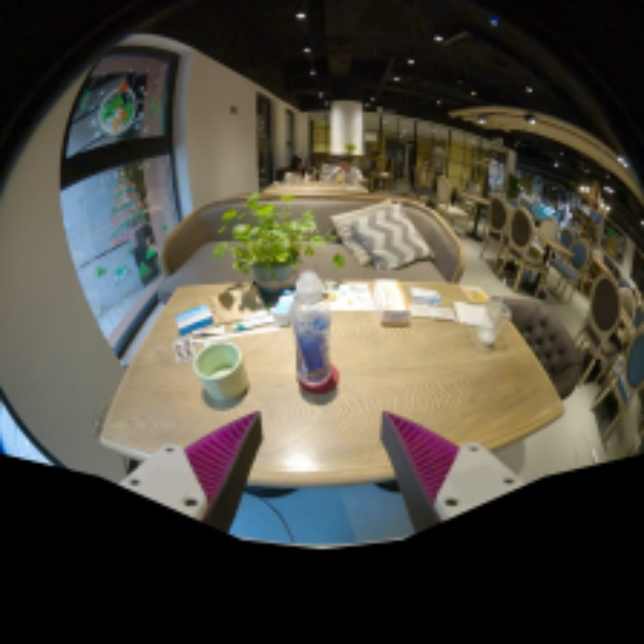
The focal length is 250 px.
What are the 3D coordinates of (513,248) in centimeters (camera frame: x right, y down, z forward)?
(221.7, -84.1, 220.6)

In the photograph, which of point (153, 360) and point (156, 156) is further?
point (156, 156)

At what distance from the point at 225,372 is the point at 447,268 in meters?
1.332

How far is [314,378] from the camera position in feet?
1.547

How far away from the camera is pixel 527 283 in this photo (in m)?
2.551

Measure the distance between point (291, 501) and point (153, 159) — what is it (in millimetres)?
2176

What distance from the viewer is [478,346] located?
1.952 ft

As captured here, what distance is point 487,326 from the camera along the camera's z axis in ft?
1.936

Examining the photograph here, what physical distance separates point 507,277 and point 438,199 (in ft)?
6.172

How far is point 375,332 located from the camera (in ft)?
2.110

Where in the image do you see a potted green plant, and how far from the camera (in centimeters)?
[277,242], 63.0 centimeters

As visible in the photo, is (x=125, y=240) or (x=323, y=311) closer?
(x=323, y=311)

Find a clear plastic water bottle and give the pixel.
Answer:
(311, 332)

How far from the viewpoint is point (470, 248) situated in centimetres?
335.8

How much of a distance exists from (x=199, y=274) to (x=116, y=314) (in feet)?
1.946

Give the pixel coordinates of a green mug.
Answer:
(222,372)

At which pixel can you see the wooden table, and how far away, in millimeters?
(375, 403), 470 millimeters

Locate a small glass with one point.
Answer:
(484, 323)

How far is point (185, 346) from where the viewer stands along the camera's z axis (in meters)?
0.579

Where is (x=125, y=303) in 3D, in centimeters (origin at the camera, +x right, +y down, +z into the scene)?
(-120.4, -10.5, 116.0)

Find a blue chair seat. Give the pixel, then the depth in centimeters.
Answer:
(317, 513), 81.0 centimeters

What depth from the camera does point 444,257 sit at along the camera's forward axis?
1.370m

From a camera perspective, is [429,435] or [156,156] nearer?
[429,435]
